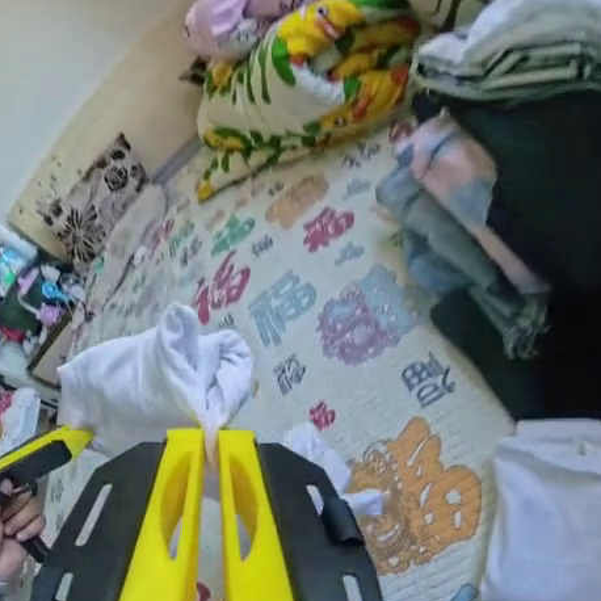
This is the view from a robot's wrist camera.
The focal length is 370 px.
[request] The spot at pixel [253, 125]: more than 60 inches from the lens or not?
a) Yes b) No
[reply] b
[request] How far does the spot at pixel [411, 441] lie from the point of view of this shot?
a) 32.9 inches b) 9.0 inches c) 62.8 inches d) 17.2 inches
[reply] d
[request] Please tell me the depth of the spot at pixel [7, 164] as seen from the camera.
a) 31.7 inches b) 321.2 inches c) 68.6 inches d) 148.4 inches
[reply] c
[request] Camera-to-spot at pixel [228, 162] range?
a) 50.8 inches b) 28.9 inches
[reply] a
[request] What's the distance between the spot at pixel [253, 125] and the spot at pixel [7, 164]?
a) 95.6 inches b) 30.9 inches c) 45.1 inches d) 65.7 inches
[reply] d
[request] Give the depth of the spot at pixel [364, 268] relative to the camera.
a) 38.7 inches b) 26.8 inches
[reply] b
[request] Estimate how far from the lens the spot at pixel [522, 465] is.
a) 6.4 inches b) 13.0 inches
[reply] b
